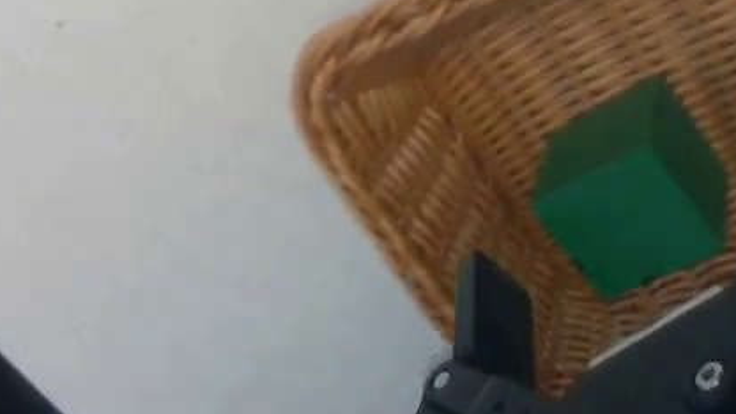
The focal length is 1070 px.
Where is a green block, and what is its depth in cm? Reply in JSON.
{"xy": [628, 195], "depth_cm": 36.5}
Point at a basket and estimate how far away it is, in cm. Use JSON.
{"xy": [432, 98], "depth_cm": 41.5}
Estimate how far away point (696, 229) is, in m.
0.37
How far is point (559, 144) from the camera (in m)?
0.40
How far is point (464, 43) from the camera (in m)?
0.40
